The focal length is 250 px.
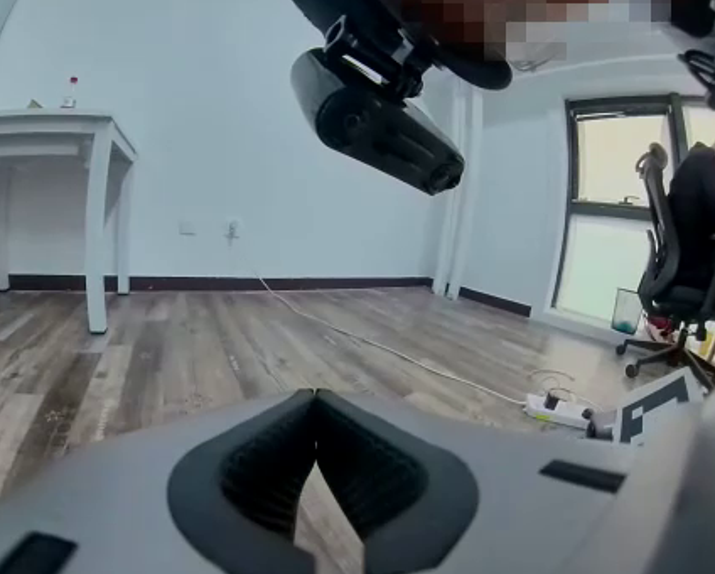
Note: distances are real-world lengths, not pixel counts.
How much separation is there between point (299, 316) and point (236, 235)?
62.9 cm

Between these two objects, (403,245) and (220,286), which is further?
(403,245)

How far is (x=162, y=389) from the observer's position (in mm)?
504

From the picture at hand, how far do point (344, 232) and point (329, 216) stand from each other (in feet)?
0.556

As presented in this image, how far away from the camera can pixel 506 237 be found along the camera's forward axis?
1933 millimetres

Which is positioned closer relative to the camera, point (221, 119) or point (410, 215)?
point (221, 119)

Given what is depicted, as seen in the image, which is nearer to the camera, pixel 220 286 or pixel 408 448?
pixel 408 448

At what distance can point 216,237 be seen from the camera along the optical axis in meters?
1.288

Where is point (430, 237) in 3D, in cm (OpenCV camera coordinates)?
(70.7, -46.5, 241.3)

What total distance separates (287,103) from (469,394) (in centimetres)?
174.7

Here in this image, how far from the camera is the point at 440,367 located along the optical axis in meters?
0.939

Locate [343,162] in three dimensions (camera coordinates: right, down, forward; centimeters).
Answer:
(-8.1, -86.4, 165.7)

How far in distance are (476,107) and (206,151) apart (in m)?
2.120

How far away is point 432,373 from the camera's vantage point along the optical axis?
34.82 inches

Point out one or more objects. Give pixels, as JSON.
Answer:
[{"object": "white table", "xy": [29, 134]}, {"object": "seated person", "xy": [693, 216]}]

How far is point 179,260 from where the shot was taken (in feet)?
3.909

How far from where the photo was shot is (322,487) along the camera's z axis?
0.403m

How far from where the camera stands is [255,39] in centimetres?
105.6
